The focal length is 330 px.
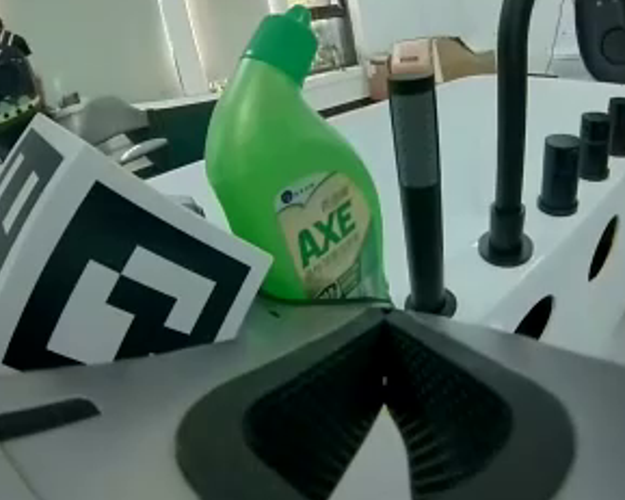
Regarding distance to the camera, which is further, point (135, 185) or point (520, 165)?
point (520, 165)

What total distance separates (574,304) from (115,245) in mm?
486

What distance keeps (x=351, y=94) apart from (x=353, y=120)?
2568 mm

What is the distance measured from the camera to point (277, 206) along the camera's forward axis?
0.144m

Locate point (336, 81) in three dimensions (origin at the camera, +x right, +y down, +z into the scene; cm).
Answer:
(19.1, -165.8, 295.9)

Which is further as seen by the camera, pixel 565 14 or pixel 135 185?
pixel 565 14

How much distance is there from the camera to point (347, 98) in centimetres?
308.1

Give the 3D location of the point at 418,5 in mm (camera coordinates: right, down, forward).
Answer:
(1084, -2646, 2775)

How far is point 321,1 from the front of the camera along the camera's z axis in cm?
277.6

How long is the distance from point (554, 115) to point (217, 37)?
2.945 metres

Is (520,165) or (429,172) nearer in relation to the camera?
(429,172)

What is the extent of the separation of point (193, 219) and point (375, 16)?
357.7 cm

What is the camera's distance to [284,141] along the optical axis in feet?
0.433

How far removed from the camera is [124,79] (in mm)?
2488

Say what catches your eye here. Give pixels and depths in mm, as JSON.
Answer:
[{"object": "black arched faucet", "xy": [513, 104], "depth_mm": 192}, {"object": "bottle", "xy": [290, 180], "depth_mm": 140}]

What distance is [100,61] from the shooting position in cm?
234.4

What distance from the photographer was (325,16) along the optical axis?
284.4cm

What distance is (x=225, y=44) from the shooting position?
8.541 ft
